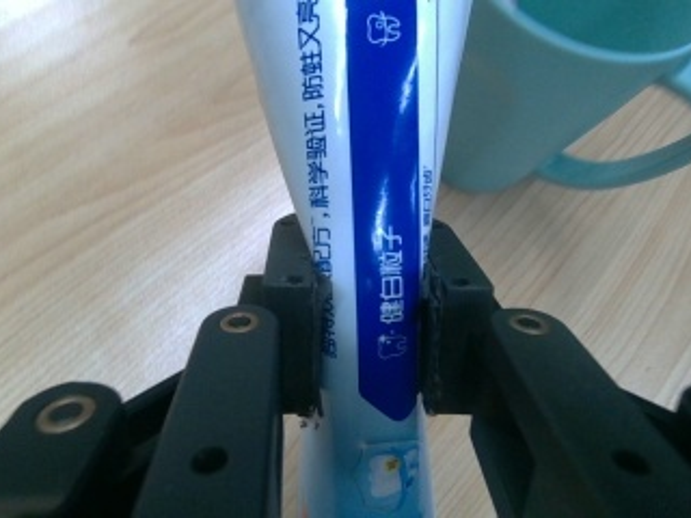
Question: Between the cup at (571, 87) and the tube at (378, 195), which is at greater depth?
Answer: cup

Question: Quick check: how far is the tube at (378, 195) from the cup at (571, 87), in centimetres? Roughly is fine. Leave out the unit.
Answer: 10

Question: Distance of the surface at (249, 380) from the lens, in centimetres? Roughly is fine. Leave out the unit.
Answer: 6

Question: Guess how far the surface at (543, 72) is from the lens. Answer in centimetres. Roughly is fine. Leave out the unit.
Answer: 14

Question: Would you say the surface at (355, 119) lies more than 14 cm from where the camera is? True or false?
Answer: false

